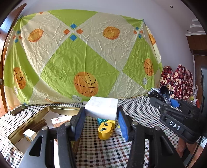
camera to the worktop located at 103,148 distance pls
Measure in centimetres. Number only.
17.0
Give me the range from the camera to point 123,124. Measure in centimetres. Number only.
7.9
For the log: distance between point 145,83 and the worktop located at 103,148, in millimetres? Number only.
617
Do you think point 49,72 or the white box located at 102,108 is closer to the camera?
white box located at 102,108
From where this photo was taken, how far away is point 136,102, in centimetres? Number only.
49.3
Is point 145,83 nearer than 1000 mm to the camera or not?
yes
